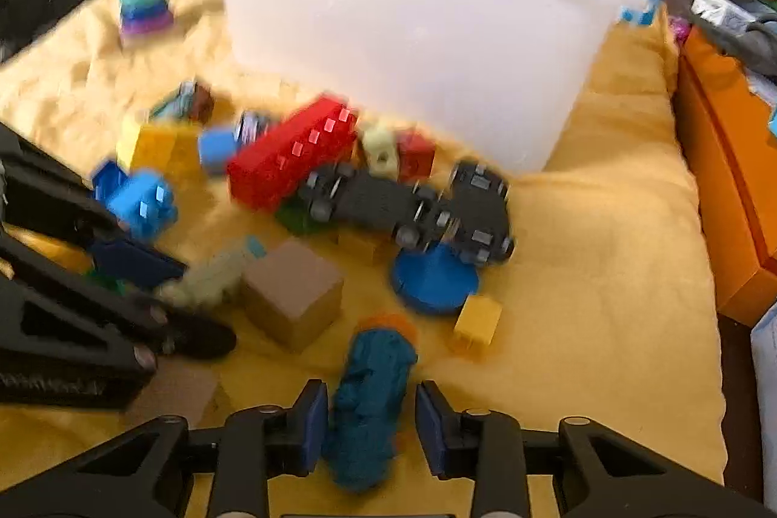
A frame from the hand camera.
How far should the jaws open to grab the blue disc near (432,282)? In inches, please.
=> 1.4 inches
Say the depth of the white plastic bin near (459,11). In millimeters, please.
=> 180 millimeters
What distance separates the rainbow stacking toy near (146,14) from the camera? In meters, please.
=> 0.302 meters
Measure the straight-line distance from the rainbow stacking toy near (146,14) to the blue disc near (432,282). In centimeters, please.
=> 34.0 centimeters
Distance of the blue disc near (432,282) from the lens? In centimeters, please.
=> 18.9 centimeters
